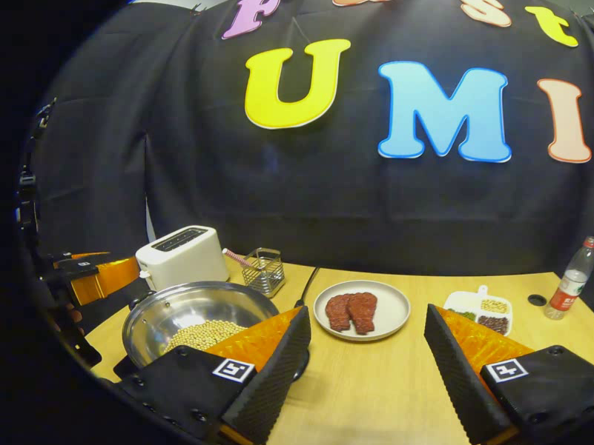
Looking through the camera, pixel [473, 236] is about 508 mm away.
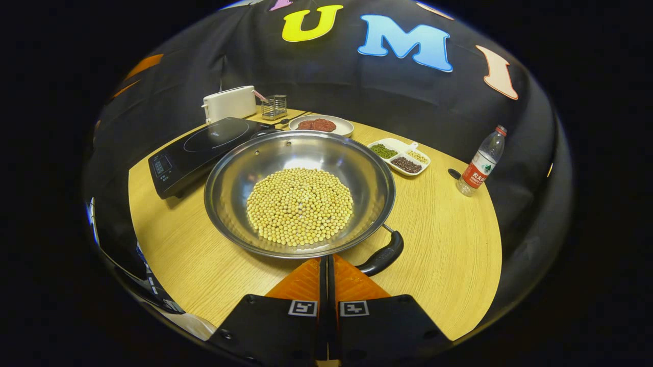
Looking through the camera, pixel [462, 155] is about 472 mm away.
